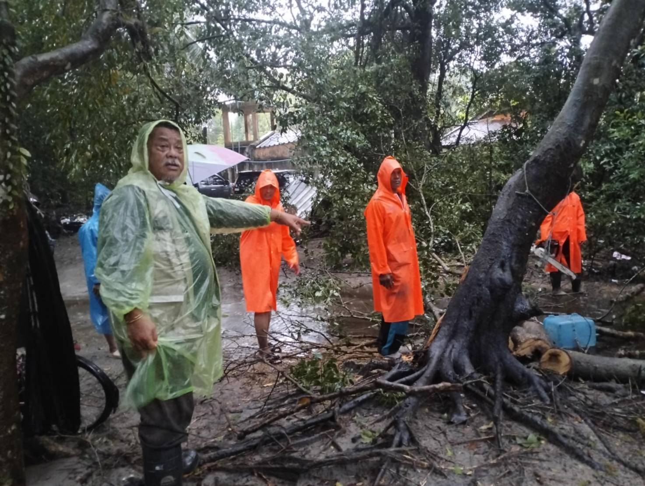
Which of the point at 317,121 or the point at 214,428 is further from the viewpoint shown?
the point at 317,121

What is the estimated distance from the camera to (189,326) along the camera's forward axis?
103 inches

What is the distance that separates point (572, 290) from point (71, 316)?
24.7ft

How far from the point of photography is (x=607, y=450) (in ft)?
10.4

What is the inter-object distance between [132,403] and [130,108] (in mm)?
3317

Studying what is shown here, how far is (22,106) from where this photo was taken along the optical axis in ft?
13.4

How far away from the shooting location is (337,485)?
292 centimetres

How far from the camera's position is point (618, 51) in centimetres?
393

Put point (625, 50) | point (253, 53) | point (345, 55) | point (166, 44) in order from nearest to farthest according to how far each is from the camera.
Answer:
point (625, 50)
point (166, 44)
point (253, 53)
point (345, 55)

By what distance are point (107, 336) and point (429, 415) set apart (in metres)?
3.56

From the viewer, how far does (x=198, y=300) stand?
2.69m

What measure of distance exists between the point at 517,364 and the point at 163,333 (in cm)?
270

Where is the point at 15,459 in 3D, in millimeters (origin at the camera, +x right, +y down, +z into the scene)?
(-1528, 1075, 2602)

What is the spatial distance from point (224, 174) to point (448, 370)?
26083mm

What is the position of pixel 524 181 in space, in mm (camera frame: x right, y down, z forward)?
(1583, -484, 4094)

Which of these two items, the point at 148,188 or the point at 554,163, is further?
the point at 554,163

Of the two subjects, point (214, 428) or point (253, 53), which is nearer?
point (214, 428)

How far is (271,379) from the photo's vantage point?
185 inches

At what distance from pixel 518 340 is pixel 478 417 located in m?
1.39

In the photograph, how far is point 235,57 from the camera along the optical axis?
6926mm

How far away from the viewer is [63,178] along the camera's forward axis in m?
15.4

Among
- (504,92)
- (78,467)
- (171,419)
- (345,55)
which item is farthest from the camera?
(504,92)

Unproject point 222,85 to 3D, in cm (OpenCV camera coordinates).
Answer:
(-148, -234, 780)
